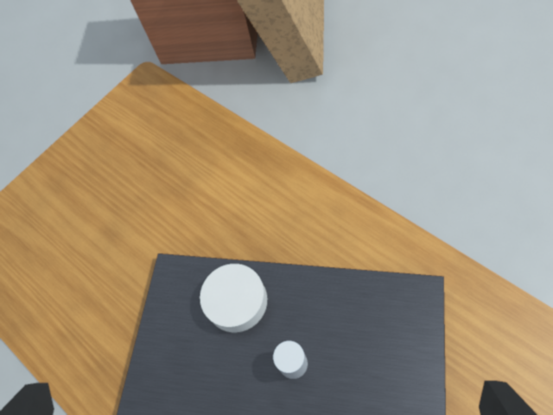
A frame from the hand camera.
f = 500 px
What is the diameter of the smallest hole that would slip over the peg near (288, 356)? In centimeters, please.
1.5 centimetres

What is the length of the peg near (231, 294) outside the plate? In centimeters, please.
1.2 centimetres

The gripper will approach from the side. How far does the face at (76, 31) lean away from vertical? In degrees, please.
90°

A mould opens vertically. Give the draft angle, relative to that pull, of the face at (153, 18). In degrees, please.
0°

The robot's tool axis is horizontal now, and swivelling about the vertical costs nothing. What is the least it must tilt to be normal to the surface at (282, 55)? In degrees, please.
0°

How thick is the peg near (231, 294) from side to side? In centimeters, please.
3.4 centimetres

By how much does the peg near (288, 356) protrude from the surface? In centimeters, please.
2.0 centimetres

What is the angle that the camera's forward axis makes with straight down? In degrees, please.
28°

